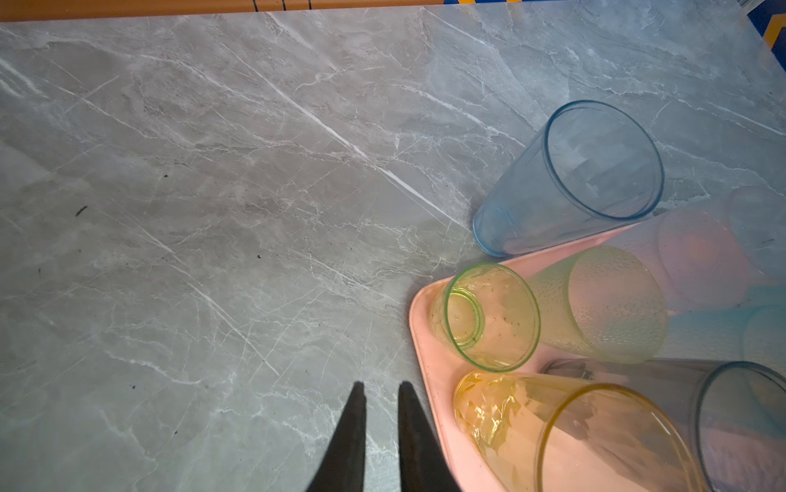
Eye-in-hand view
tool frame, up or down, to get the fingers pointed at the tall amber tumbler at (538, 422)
Down.

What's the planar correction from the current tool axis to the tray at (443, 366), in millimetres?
56 millimetres right and 129 millimetres down.

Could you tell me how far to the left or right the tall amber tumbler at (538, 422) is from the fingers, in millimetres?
76 millimetres right.

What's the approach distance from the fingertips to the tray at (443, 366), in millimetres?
Approximately 121 millimetres.

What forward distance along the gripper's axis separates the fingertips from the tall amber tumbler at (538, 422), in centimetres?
Approximately 2.1 centimetres.

